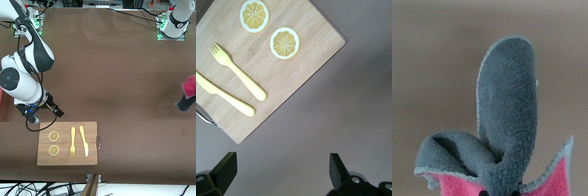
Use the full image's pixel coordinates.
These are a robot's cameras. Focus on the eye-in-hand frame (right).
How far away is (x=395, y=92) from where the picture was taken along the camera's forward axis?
49.2 centimetres

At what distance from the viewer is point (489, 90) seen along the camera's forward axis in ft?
0.63

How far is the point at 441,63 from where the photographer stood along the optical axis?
47.7 centimetres

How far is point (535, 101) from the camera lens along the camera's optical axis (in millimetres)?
183

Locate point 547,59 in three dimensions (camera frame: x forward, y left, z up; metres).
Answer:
(0.480, -0.083, 0.055)

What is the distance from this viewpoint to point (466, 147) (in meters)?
0.18

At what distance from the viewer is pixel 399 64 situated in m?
0.47

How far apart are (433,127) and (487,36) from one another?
157 mm

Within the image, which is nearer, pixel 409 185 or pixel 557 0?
pixel 557 0

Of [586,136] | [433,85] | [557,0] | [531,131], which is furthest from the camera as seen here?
[586,136]

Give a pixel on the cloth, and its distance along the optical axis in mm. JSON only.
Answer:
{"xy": [509, 122], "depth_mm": 175}

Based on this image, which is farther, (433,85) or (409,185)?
(409,185)

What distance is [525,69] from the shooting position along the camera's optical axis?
18.9cm

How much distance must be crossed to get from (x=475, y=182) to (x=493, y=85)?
2.13 inches

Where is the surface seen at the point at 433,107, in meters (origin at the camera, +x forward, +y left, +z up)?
(0.504, 0.081, -0.013)

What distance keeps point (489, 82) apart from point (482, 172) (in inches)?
2.16

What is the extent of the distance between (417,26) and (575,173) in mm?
339

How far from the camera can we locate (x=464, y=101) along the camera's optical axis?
0.50 meters
